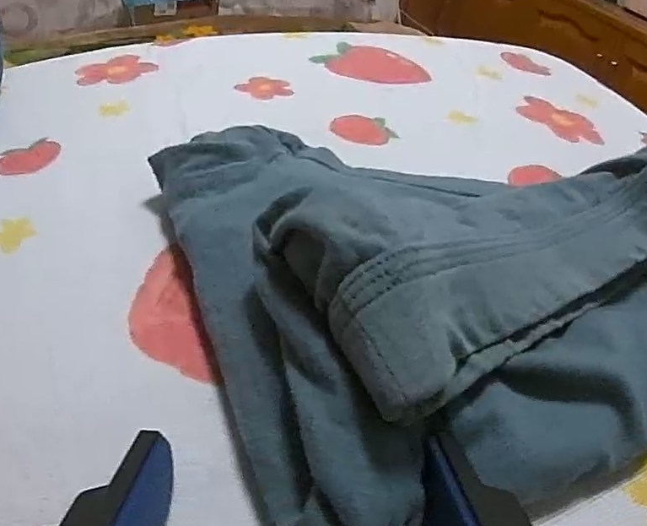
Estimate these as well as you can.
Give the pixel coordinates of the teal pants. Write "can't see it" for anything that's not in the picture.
(417,308)
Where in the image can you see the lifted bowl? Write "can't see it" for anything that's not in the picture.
can't see it
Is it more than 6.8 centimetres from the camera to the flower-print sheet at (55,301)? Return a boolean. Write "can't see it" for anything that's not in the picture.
True
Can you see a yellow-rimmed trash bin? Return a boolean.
False
